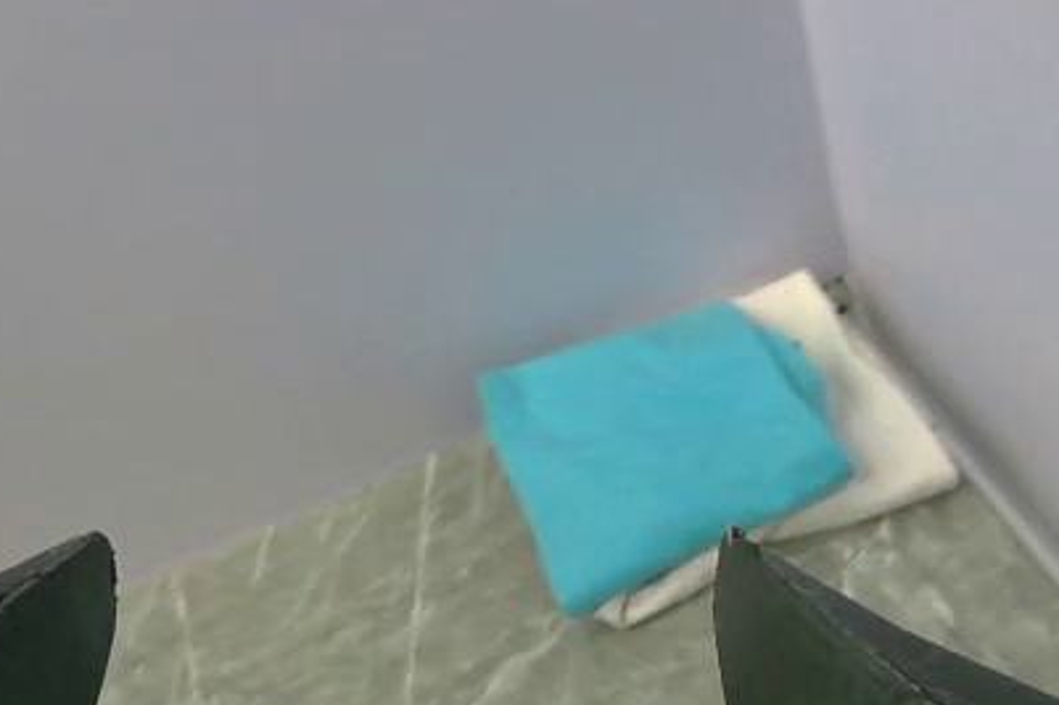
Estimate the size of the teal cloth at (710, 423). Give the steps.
Real span: about 20.9 cm
Endpoints: (521, 500), (822, 378)
Apparent span = sqrt((822 - 521)^2 + (500 - 378)^2) = 325 px
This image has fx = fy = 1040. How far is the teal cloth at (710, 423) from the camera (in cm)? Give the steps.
Depth = focal length * real span / apparent span = 1040 * 20.9 / 325 = 66.9 cm
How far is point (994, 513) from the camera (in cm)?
61.6
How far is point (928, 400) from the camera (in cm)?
73.5
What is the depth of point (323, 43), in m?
0.632
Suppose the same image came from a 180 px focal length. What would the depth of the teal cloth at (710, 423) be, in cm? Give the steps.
Depth = focal length * real span / apparent span = 180 * 20.9 / 325 = 11.6 cm
